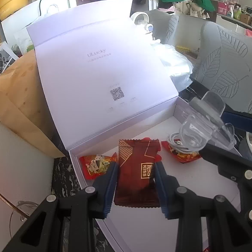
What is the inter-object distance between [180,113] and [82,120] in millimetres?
188

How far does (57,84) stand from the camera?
0.634 ft

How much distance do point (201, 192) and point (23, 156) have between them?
0.309 m

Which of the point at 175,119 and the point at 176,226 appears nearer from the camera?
the point at 176,226

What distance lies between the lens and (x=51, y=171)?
22.8 centimetres

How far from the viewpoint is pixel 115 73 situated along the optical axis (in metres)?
0.214

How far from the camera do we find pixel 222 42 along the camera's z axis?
306 millimetres

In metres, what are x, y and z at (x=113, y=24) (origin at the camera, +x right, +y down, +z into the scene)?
(-0.033, -0.220, 0.225)

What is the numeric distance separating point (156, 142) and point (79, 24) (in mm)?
274

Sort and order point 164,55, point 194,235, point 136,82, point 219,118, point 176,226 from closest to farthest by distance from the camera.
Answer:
point 194,235, point 219,118, point 176,226, point 136,82, point 164,55

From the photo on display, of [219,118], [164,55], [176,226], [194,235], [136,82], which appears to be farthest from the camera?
[164,55]

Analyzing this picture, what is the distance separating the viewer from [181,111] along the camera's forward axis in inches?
9.71

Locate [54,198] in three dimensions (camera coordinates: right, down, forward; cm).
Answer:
(-4.6, 4.5, 6.5)

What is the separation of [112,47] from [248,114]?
24.0 cm

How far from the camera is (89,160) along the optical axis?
0.196 metres

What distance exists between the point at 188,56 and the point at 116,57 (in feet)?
6.968

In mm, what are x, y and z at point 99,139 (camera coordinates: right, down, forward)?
(-43, 23, 212)

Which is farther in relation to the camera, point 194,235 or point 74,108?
point 74,108

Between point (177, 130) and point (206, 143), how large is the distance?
0.554ft

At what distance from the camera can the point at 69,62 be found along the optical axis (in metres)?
0.200

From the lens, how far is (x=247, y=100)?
0.972 feet

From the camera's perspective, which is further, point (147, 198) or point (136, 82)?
point (136, 82)

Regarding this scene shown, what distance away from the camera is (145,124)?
0.248 m
